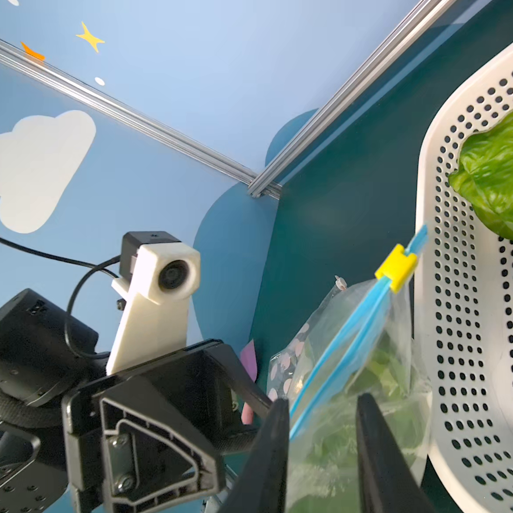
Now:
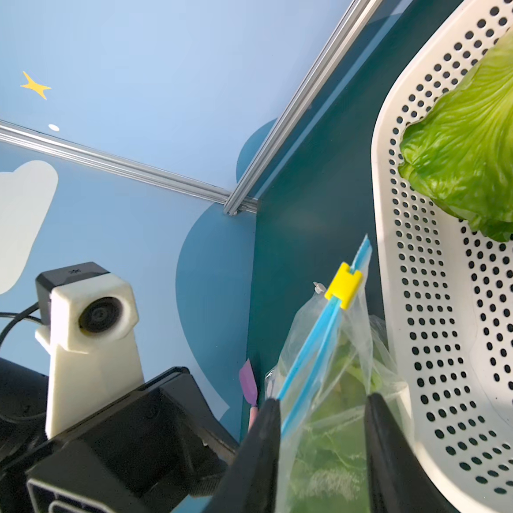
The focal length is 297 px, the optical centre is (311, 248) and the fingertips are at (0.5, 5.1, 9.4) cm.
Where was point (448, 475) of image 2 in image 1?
[464, 485]
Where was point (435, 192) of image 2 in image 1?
[491, 205]
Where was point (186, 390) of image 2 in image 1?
[227, 356]
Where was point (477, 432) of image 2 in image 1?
[492, 450]
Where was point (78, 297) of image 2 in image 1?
[163, 255]
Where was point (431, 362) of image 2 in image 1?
[453, 373]
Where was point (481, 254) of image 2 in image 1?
out of view
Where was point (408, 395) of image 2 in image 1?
[430, 400]
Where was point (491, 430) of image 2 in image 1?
[505, 451]
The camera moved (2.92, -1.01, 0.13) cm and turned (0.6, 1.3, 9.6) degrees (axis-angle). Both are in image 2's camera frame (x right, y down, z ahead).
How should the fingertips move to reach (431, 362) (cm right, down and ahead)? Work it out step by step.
Match in image 1: (453, 373)
Lens distortion: small
Corrected for the turn = (453, 373) rotated by (-0.6, -1.3, -9.6) degrees = (464, 350)
Disparity in x = 464 − 431 = 33 px
Pixels from centre = 464 − 311 = 153 px
Depth = (focal length × move right − pixels from centre × move ahead) / disparity = (297 × 2.92 − 153 × 0.13) / 33 = (867.24 − 19.89) / 33 = 847.35 / 33 = 25.7 cm
Right of the camera ≈ 10.4 cm
Down from the camera ≈ 9.2 cm
Offset = (right, down, depth) − fingertips = (10.4, 9.2, 25.7) − (0.5, 5.1, 9.4) = (9.9, 4.1, 16.3) cm
Would closing now pinch that exact spot? no
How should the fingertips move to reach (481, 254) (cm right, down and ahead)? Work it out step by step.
Match in image 1: out of view, so can't triangulate
Depth by eye ≈ 29.1 cm
Right of the camera = (x − centre x) × depth / focal length = (481 − 311) × 29.1 / 297 = 16.7 cm
Down from the camera = (y − centre y) × depth / focal length = (254 − 248) × 29.1 / 297 = 0.6 cm
Offset = (right, down, depth) − fingertips = (16.7, 0.6, 29.1) − (0.5, 5.1, 9.4) = (16.2, -4.5, 19.7) cm
Would closing now pinch that exact spot? no
